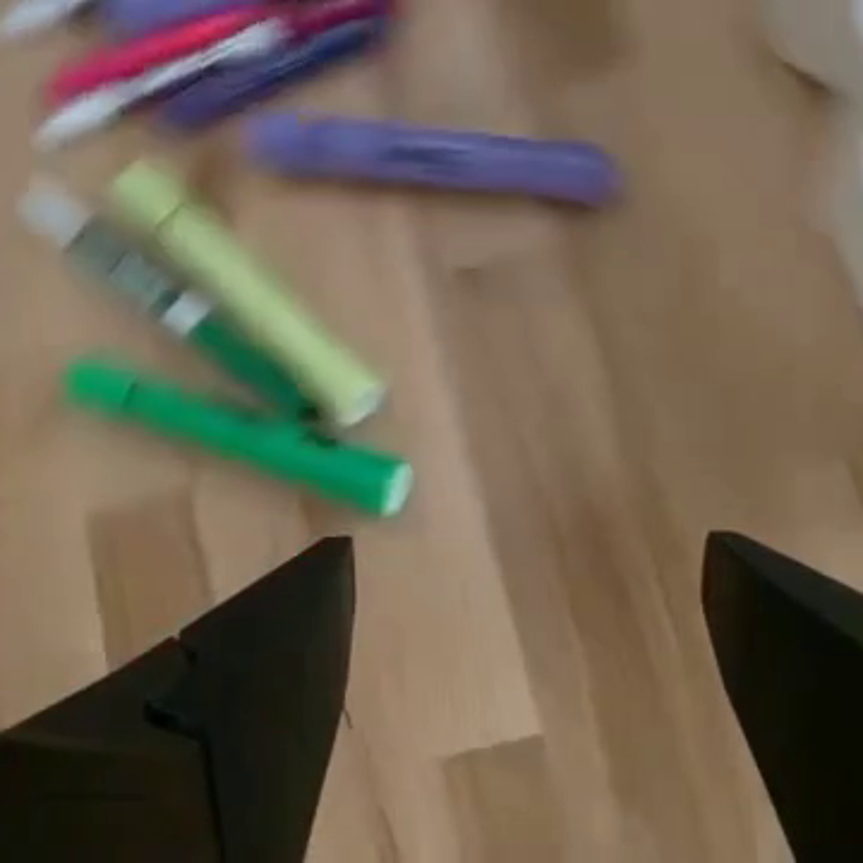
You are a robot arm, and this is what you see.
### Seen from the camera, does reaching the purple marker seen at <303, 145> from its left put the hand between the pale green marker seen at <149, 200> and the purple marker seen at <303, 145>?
yes

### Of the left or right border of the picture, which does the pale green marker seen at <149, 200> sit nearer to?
left

